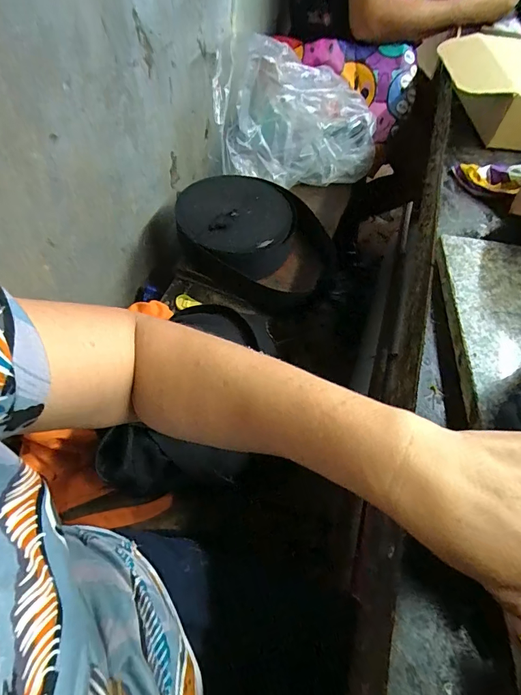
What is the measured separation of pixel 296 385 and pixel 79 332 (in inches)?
5.26

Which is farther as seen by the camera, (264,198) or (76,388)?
(264,198)

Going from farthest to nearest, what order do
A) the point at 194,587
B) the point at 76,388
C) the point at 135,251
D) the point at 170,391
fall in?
the point at 135,251
the point at 194,587
the point at 170,391
the point at 76,388

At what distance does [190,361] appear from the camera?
10.26 inches

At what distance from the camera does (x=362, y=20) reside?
34.19 inches

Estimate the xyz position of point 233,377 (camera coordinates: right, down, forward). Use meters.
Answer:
(-0.017, 0.019, 0.246)

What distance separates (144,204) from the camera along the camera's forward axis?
0.724 m

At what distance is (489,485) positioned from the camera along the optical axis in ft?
0.614

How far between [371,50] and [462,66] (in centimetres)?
41.0

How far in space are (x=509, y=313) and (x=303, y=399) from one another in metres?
0.269

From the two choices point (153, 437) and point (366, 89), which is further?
point (366, 89)

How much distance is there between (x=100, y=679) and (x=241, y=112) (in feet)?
2.740

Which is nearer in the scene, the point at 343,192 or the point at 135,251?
the point at 135,251

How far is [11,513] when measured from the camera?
0.720 ft

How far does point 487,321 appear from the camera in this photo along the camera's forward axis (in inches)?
14.51

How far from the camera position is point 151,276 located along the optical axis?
74.7 cm

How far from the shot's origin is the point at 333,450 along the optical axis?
0.681ft

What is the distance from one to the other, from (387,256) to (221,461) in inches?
43.76

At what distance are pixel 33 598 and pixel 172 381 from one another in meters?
0.136

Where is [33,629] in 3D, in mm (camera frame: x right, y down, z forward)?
(-116, 143, 200)

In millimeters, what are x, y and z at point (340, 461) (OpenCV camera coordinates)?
(42, 60, 206)

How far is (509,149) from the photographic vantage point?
57.3 cm

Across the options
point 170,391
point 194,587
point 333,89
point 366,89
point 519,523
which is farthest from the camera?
point 366,89
